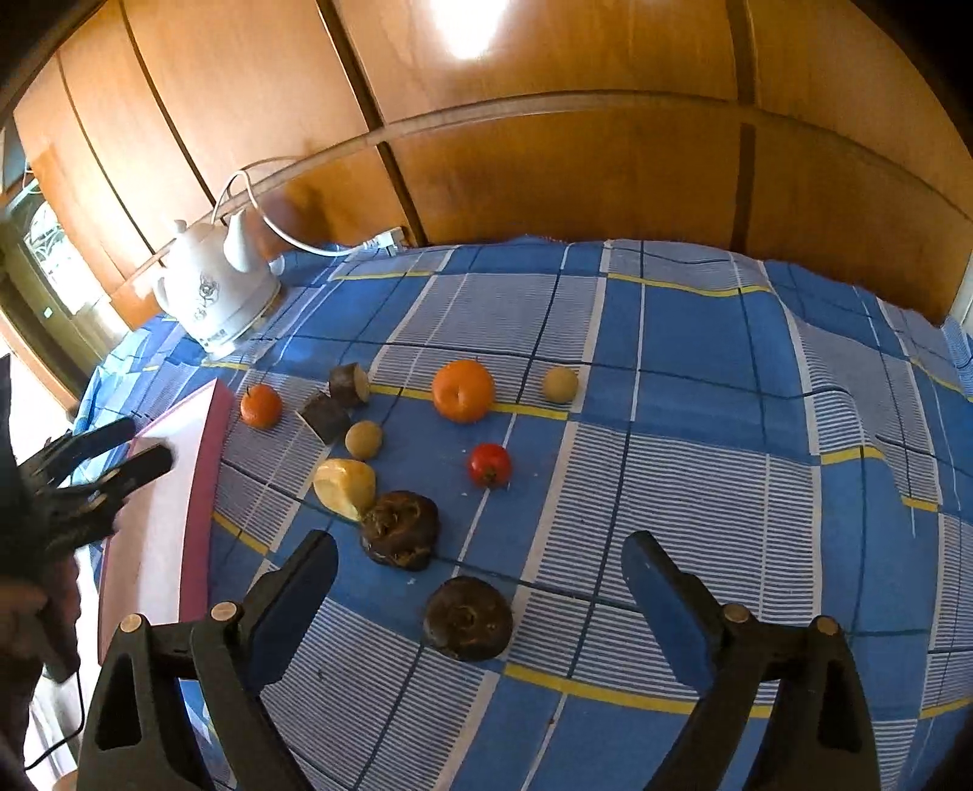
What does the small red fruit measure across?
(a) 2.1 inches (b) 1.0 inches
b
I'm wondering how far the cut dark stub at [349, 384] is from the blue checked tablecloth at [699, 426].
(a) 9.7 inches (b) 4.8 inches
a
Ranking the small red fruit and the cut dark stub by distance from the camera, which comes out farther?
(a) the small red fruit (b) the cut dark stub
b
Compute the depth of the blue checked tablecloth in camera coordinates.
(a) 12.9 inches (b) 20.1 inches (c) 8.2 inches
c
